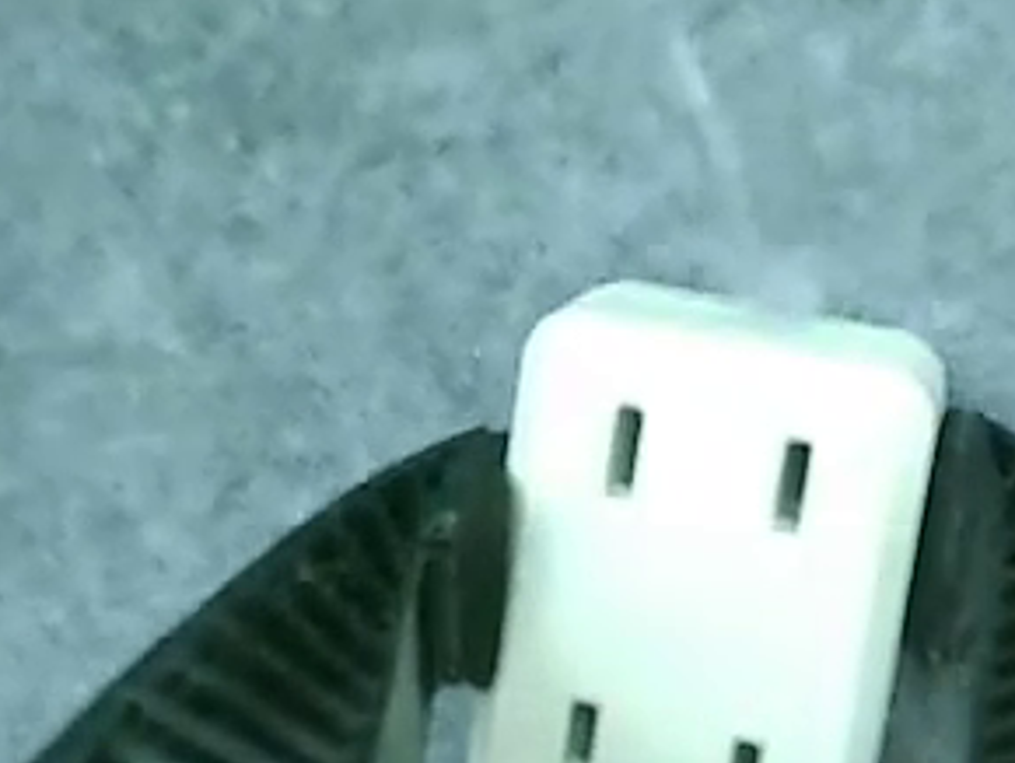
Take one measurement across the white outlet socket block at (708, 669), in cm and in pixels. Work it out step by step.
Real size ≈ 2.8 cm
Edge pixels: (505, 633), (887, 702)
Apparent size = √((887 - 505)² + (702 - 633)²) = 388 px
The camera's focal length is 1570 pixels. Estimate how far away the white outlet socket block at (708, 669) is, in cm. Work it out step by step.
Depth = focal length · real size / apparent size = 1570 · 2.8 / 388 = 11.3 cm
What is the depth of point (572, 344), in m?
0.11
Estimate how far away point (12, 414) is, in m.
0.14
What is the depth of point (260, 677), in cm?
9.0
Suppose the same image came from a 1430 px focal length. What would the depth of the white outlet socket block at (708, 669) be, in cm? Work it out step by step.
Depth = focal length · real size / apparent size = 1430 · 2.8 / 388 = 10.3 cm
